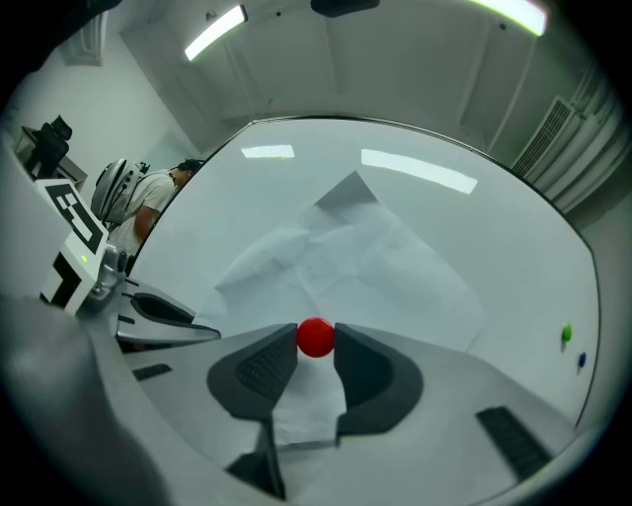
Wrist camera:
Does the surface at (271, 157) sit beyond the 40 cm mark from the camera?
nope
At which pixel can you see a red magnet, and how far away, in cm?
(314, 334), 10.9 cm
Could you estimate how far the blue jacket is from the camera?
I can't answer that: there isn't a blue jacket in the photo.
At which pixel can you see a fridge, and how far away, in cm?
I don't see any fridge in this image.
Report the depth value at the surface at (192, 217).
approx. 22.5 cm
